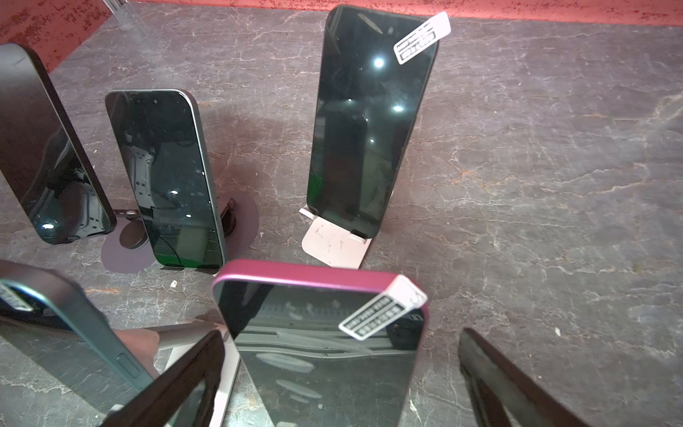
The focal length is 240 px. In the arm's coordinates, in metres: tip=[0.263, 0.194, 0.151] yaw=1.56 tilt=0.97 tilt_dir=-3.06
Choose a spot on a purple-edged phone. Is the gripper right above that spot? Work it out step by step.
Purple-edged phone: at (326, 328)
Spot straight below the gripper: (338, 346)
Error right in the picture: about -0.002 m
Error up in the picture: about 0.005 m
Picture right, in the arm's axes = (cos(yaw), sin(yaw)) = (cos(1.56), sin(1.56)) = (0.011, 1.000)
Picture up, in the arm's axes = (-sin(yaw), cos(yaw)) = (-1.000, 0.011)
Move = error right * picture right + error up * picture up = -0.002 * (0.011, 1.000) + 0.005 * (-1.000, 0.011) = (-0.005, -0.002) m
Goal = tip + move = (0.263, 0.194) + (-0.005, -0.002) = (0.258, 0.192) m
Length of the move = sqrt((-0.005)^2 + (-0.002)^2) = 0.005 m
Lined up (within 0.02 m)? 0.005 < 0.02, so yes
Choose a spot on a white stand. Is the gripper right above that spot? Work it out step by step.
White stand: at (331, 243)
Spot straight below the gripper: (338, 346)
Error right in the picture: about -0.026 m
Error up in the picture: about 0.090 m
Picture right, in the arm's axes = (cos(yaw), sin(yaw)) = (cos(1.56), sin(1.56)) = (0.011, 1.000)
Picture up, in the arm's axes = (-sin(yaw), cos(yaw)) = (-1.000, 0.011)
Move = error right * picture right + error up * picture up = -0.026 * (0.011, 1.000) + 0.090 * (-1.000, 0.011) = (-0.090, -0.025) m
Goal = tip + move = (0.263, 0.194) + (-0.090, -0.025) = (0.173, 0.169) m
Length of the move = sqrt((-0.090)^2 + (-0.025)^2) = 0.093 m
Lined up (within 0.02 m)? 0.093 >= 0.02, so no
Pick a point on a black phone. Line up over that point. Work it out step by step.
Black phone: at (371, 91)
Spot straight below the gripper: (338, 346)
Error right in the picture: about 0.021 m
Error up in the picture: about 0.136 m
Picture right, in the arm's axes = (cos(yaw), sin(yaw)) = (cos(1.56), sin(1.56)) = (0.011, 1.000)
Picture up, in the arm's axes = (-sin(yaw), cos(yaw)) = (-1.000, 0.011)
Move = error right * picture right + error up * picture up = 0.021 * (0.011, 1.000) + 0.136 * (-1.000, 0.011) = (-0.136, 0.022) m
Goal = tip + move = (0.263, 0.194) + (-0.136, 0.022) = (0.127, 0.216) m
Length of the move = sqrt((-0.136)^2 + 0.022^2) = 0.138 m
Lined up before the move (within 0.02 m)? 0.138 >= 0.02, so no
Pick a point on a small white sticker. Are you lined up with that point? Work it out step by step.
Small white sticker: at (435, 29)
Spot straight below the gripper: (338, 346)
Error right in the picture: about 0.055 m
Error up in the picture: about 0.139 m
Picture right, in the arm's axes = (cos(yaw), sin(yaw)) = (cos(1.56), sin(1.56)) = (0.011, 1.000)
Picture up, in the arm's axes = (-sin(yaw), cos(yaw)) = (-1.000, 0.011)
Move = error right * picture right + error up * picture up = 0.055 * (0.011, 1.000) + 0.139 * (-1.000, 0.011) = (-0.138, 0.057) m
Goal = tip + move = (0.263, 0.194) + (-0.138, 0.057) = (0.125, 0.251) m
Length of the move = sqrt((-0.138)^2 + 0.057^2) = 0.149 m
Lined up (within 0.02 m)? 0.149 >= 0.02, so no
